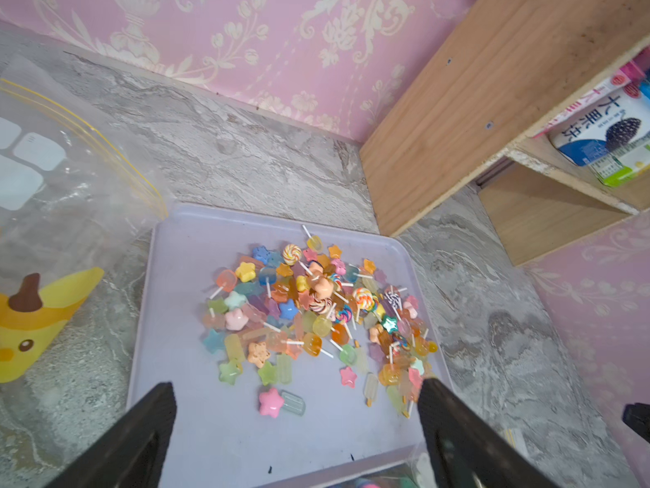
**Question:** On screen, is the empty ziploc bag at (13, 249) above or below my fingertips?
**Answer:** In the 2D image, the empty ziploc bag at (13, 249) is above the fingertips.

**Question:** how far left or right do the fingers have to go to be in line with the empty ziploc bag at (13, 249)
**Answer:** About 18.7 cm to the left.

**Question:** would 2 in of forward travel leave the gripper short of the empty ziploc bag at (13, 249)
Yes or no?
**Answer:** Yes.

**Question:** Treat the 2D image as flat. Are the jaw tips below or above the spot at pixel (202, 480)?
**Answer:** In the 2D image, the jaw tips are above the spot at pixel (202, 480).

